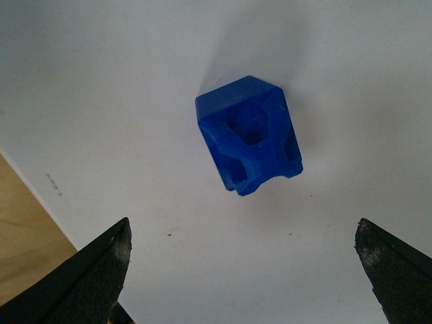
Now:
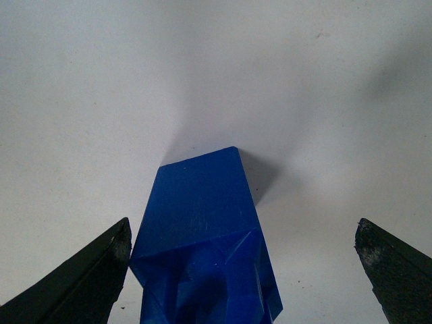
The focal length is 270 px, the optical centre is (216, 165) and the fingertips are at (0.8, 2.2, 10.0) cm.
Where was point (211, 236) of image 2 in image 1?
[250, 97]
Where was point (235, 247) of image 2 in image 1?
[267, 99]
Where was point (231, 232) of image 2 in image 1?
[262, 92]
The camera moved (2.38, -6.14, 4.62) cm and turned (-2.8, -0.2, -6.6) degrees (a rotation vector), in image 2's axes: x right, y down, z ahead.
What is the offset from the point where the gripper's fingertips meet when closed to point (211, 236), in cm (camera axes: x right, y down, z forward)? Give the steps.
Match in image 1: (250, 97)
Lens distortion: small
With the camera's turn undone = (250, 97) rotated by (2.8, 0.2, 6.6) degrees = (260, 87)
Parallax in y = 87 - 236 = -149 px
Pixels from centre = 87 - 165 = -78 px
Depth = (focal length * move down - pixels from centre * move ahead) / parallax = (270 * (-6.14) - (-78) * 4.62) / (-149) = (-1657.8 - (-360.36)) / (-149) = -1297.44 / (-149) = 8.7 cm
Right of the camera = (x - centre x) * depth / focal length = (211 - 216) * 8.7 / 270 = -0.2 cm
Down from the camera = (y - centre y) * depth / focal length = (236 - 165) * 8.7 / 270 = 2.3 cm
From the fingertips = (right, down, depth) - fingertips = (-0.2, 2.3, 8.7) - (0.8, 2.2, 10.0) = (-1.0, 0.1, -1.3) cm
Is that point where the fingertips would close? yes
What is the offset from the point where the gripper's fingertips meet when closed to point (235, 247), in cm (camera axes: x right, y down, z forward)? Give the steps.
Match in image 1: (267, 99)
Lens distortion: small
With the camera's turn undone = (267, 99) rotated by (2.8, 0.2, 6.6) degrees = (277, 91)
Parallax in y = 91 - 247 = -156 px
Pixels from centre = 91 - 165 = -74 px
Depth = (focal length * move down - pixels from centre * move ahead) / parallax = (270 * (-6.14) - (-74) * 4.62) / (-156) = (-1657.8 - (-341.88)) / (-156) = -1315.92 / (-156) = 8.4 cm
Right of the camera = (x - centre x) * depth / focal length = (235 - 216) * 8.4 / 270 = 0.6 cm
Down from the camera = (y - centre y) * depth / focal length = (247 - 165) * 8.4 / 270 = 2.6 cm
From the fingertips = (right, down, depth) - fingertips = (0.6, 2.6, 8.4) - (0.8, 2.2, 10.0) = (-0.2, 0.4, -1.6) cm
Is that point where the fingertips would close? yes
